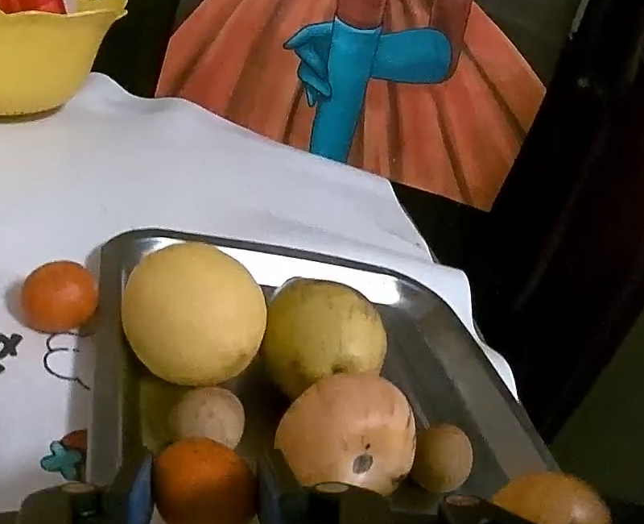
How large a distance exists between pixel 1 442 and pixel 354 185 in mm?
425

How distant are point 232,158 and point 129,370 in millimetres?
312

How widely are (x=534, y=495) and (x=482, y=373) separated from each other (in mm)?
149

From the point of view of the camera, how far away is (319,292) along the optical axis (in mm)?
239

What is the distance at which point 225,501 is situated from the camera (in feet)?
0.423

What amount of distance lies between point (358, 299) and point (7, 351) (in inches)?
5.56

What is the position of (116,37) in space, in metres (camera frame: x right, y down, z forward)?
(-0.267, -0.312, 0.743)

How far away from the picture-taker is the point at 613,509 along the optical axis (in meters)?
0.163

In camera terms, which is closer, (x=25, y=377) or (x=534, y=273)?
(x=25, y=377)

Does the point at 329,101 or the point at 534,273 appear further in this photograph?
the point at 534,273

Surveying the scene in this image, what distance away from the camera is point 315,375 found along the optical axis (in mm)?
221

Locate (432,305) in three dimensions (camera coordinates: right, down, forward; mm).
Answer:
(67, 25, 356)

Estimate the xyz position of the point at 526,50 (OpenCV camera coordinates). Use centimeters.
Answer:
(33.6, -33.7, 88.0)

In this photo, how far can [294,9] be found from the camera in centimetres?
77.9

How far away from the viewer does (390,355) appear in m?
0.310

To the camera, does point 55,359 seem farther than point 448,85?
No

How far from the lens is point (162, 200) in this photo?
1.246 feet

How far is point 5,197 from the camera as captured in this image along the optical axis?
0.311 meters

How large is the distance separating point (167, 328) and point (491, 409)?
0.550 ft

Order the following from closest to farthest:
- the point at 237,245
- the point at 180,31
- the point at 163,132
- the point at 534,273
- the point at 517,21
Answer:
the point at 237,245 → the point at 163,132 → the point at 180,31 → the point at 517,21 → the point at 534,273

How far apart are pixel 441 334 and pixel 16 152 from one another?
0.986 feet

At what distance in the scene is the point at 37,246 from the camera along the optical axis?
282 millimetres

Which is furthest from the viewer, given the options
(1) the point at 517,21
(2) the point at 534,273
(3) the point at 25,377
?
(2) the point at 534,273
